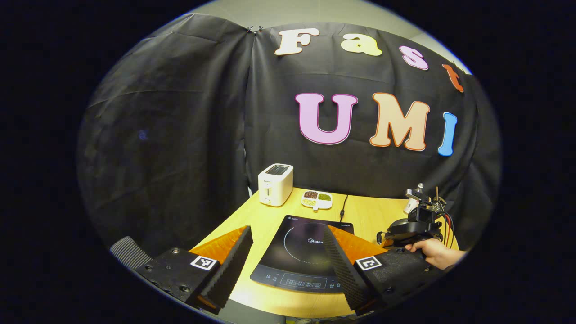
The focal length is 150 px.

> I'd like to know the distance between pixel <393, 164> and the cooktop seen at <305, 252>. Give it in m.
roughly 0.620 m
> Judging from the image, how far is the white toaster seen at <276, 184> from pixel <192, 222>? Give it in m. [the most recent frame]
roughly 0.507 m
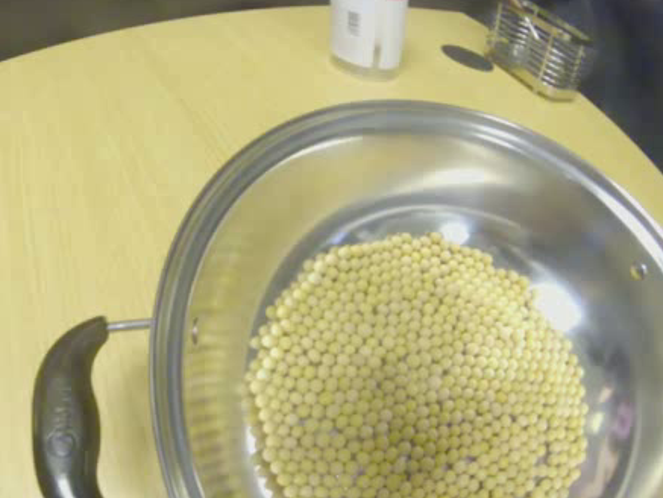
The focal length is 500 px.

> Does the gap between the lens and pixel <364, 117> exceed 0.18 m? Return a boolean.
true
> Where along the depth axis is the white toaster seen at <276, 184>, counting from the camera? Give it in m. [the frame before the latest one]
roughly 0.603 m
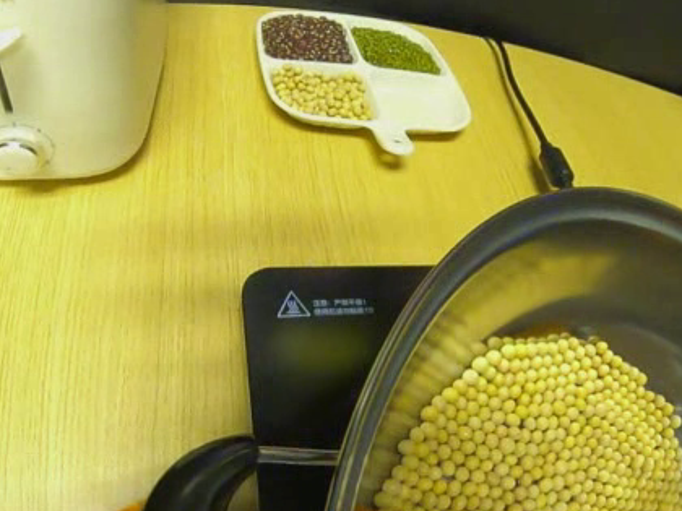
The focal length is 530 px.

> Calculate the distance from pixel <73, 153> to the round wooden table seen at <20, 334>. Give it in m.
roughly 0.113 m
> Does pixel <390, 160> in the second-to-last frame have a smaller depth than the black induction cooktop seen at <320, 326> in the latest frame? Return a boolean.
false
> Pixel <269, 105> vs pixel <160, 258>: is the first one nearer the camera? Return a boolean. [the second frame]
false
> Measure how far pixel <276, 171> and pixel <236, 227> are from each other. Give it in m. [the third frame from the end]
roughly 0.348 m
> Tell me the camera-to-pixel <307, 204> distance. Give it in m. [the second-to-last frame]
roughly 0.240 m
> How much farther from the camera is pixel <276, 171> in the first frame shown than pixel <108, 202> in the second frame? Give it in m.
0.424 m
